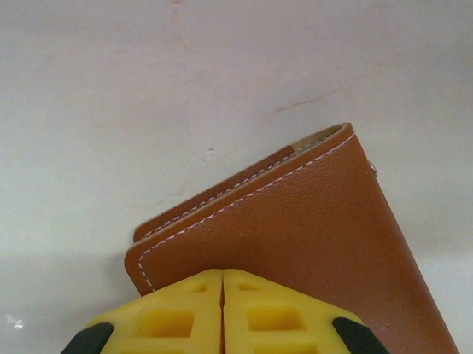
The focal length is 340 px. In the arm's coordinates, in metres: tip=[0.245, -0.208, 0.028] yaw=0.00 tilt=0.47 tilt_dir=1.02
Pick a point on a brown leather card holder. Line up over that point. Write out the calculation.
Brown leather card holder: pixel (303, 220)
Going straight down, the gripper lands at: (211, 267)
Gap right in the image: about 0.021 m
Gap up in the image: about 0.018 m
Image right, in the arm's axes = (cos(yaw), sin(yaw)) = (cos(0.00), sin(0.00)) = (1.000, 0.000)
Image up, in the arm's axes = (-sin(yaw), cos(yaw)) = (0.000, 1.000)
Move = gap right * image right + gap up * image up = 0.021 * (1.000, 0.000) + 0.018 * (0.000, 1.000) = (0.021, 0.018) m
Goal = tip + move = (0.245, -0.208) + (0.021, 0.018) = (0.266, -0.190) m
Length of the move = sqrt(0.021^2 + 0.018^2) = 0.028 m
Lined up already (within 0.02 m)? 0.028 >= 0.02, so no
